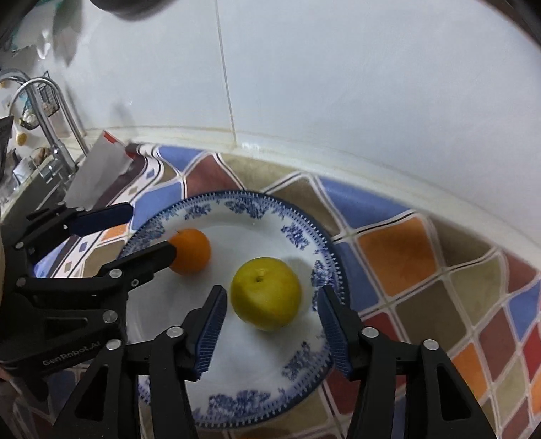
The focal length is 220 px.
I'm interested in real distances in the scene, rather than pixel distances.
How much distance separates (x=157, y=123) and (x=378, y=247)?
32.3 centimetres

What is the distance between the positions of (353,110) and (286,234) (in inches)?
4.89

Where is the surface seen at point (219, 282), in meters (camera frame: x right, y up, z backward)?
(-0.043, -0.052, -0.174)

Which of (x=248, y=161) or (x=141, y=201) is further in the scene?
(x=141, y=201)

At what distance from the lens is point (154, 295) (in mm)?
166

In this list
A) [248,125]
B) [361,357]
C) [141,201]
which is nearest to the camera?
[361,357]

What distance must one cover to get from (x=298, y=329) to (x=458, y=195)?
0.189m

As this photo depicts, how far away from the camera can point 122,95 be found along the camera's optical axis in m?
0.247

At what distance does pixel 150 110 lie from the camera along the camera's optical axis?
25.3 cm

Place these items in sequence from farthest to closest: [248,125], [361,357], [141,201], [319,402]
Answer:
[141,201]
[248,125]
[319,402]
[361,357]

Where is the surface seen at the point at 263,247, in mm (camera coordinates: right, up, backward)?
(-6, -25, -194)

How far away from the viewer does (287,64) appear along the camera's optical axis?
14.8 centimetres

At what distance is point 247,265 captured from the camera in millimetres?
141

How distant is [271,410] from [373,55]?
0.254 m

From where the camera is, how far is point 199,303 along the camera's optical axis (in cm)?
16.3

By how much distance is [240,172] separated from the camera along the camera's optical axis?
22.5 centimetres

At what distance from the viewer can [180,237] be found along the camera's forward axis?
0.153 m

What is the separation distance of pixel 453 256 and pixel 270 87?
23.2cm

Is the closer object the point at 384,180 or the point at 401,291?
the point at 401,291

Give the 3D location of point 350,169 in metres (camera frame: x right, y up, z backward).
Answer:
(0.075, 0.048, -0.194)

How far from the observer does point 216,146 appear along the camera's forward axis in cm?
23.7

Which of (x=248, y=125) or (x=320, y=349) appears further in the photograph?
(x=248, y=125)

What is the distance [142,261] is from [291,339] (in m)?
0.111
